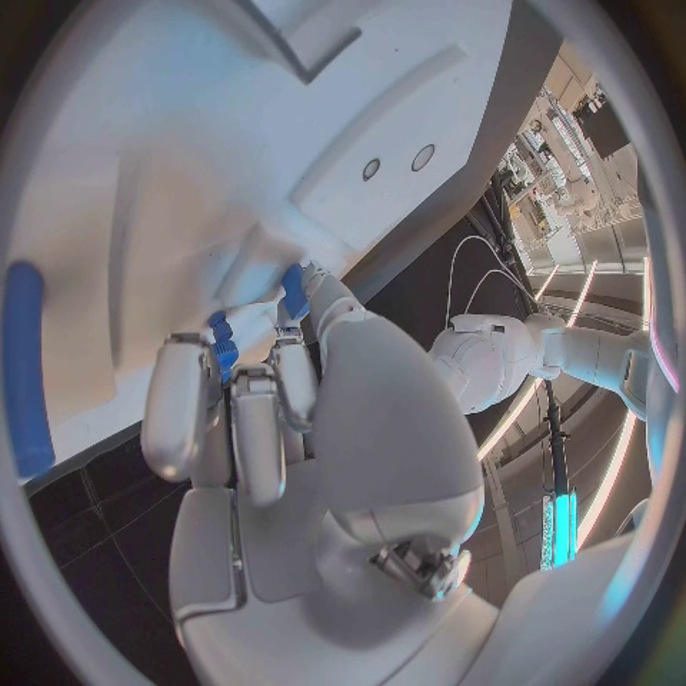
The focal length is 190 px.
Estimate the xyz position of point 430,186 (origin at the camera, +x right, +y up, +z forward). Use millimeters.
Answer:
(96, 128, 158)

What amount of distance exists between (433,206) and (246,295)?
0.268 metres

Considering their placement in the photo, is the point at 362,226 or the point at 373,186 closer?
the point at 373,186

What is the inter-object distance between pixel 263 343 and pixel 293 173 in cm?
20.9

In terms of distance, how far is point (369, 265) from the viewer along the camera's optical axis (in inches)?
10.98

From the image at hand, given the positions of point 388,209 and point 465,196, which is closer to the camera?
point 388,209

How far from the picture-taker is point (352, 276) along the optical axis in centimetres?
26.8

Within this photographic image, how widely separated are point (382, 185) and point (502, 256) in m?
0.657

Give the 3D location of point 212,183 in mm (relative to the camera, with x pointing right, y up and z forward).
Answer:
(-45, 46, 52)

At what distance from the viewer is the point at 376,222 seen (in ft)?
0.502

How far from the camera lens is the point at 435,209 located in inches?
9.82

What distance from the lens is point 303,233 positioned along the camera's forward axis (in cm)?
11.5

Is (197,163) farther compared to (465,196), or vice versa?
(465,196)

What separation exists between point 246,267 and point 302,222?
39mm

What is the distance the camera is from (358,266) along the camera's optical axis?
0.249 metres

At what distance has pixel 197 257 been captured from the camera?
73mm

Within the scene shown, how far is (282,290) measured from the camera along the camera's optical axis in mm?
149

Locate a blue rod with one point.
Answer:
(23, 366)
